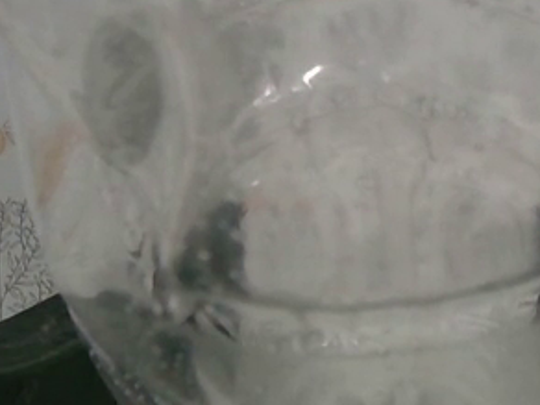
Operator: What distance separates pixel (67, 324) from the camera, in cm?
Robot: 9.2
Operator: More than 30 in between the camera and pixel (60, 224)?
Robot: no
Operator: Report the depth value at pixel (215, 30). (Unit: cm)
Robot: 34.7
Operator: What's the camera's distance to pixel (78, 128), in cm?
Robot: 37.1
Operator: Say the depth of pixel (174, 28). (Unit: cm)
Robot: 35.2
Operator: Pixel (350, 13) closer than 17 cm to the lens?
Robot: no
